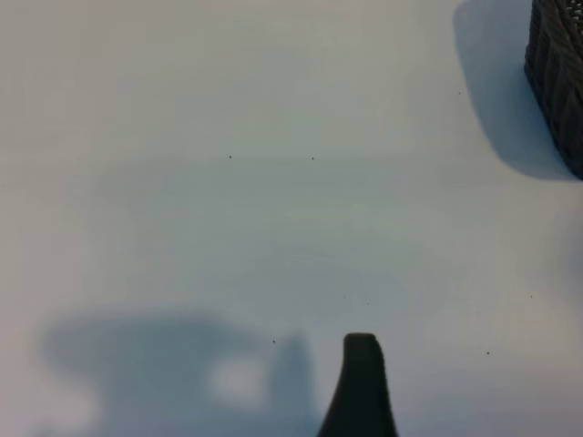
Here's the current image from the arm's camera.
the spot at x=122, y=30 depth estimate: 15.4 inches.
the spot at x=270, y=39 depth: 15.4 inches.
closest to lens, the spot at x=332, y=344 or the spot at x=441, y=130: The spot at x=332, y=344.
